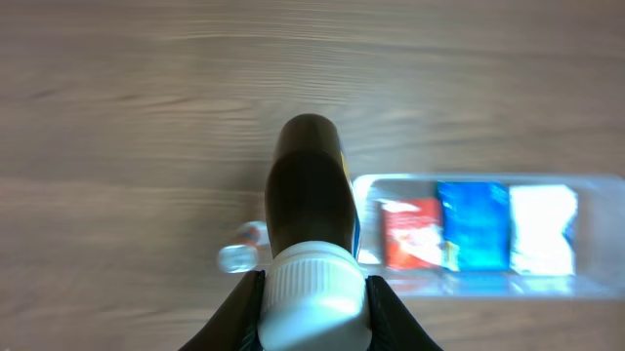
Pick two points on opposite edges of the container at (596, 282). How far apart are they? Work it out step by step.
Physical span ~ 17.5 cm
Opposite edges: (488, 297), (489, 174)
Span in pixels = sqrt((489 - 488)**2 + (297 - 174)**2) = 123 px
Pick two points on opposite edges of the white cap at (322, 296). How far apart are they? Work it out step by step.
Physical span ~ 2.6 cm
Opposite edges: (264, 296), (366, 296)
Span in pixels = 366 - 264 = 102 px
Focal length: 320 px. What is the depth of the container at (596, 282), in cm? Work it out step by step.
Depth = focal length * physical span / span in pixels = 320 * 17.5 / 123 = 45.5 cm
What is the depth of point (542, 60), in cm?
45.5
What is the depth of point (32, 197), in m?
0.41
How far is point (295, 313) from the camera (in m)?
0.07
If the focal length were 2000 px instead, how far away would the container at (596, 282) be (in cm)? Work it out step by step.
Depth = focal length * physical span / span in pixels = 2000 * 17.5 / 123 = 284.6 cm
